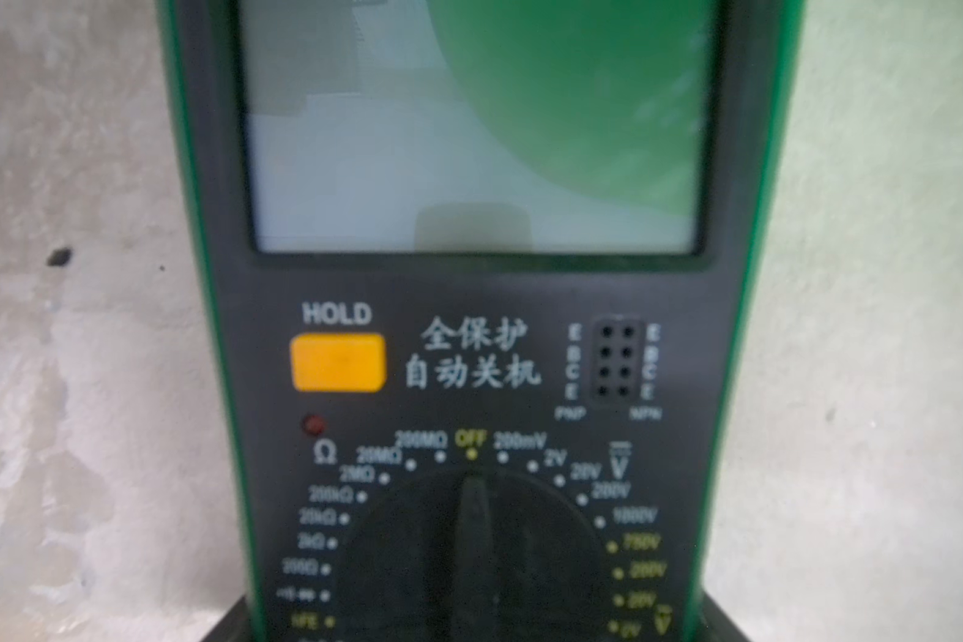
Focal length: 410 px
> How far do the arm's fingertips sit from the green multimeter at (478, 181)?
Approximately 3.3 inches.
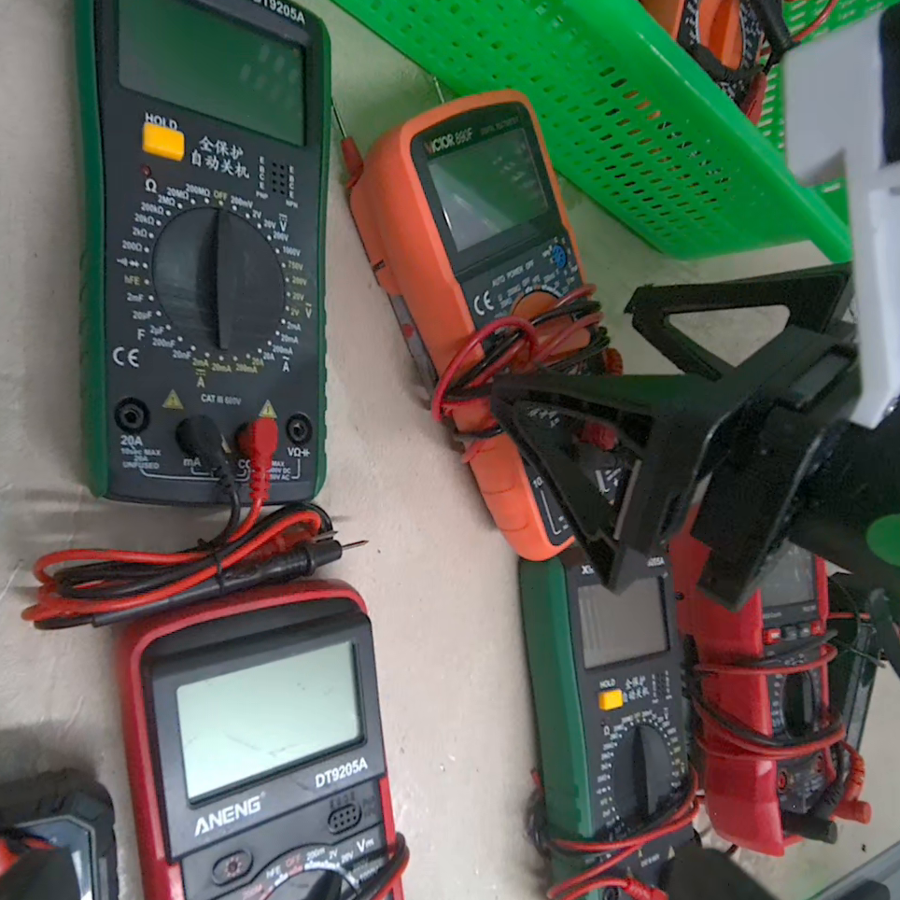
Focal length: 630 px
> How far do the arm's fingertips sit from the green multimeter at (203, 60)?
Approximately 8.9 inches.
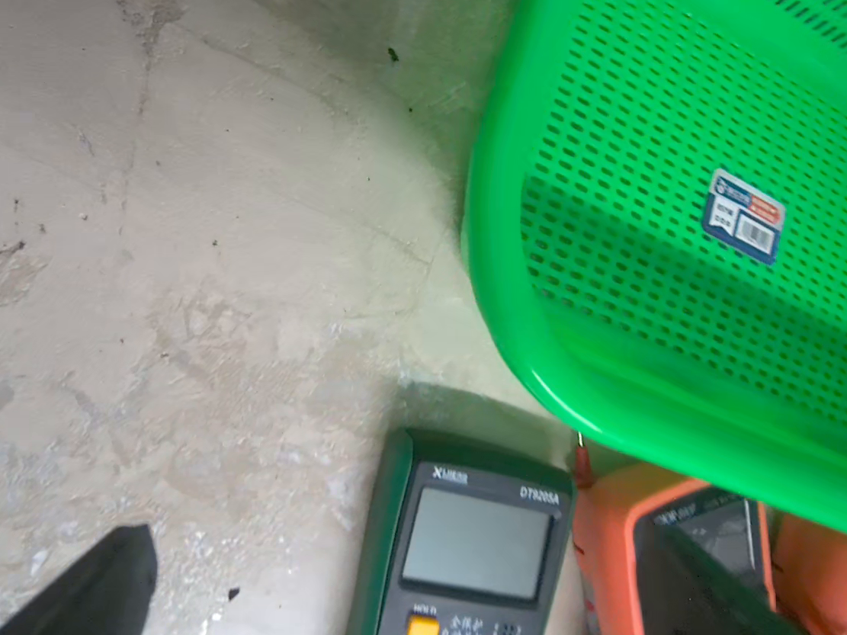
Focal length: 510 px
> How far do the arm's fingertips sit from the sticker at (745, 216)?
Approximately 10.9 inches.
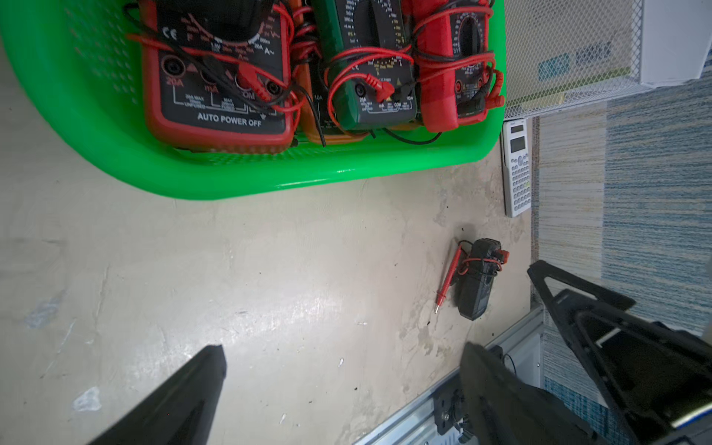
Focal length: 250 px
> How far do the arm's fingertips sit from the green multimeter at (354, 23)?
Approximately 8.1 inches.
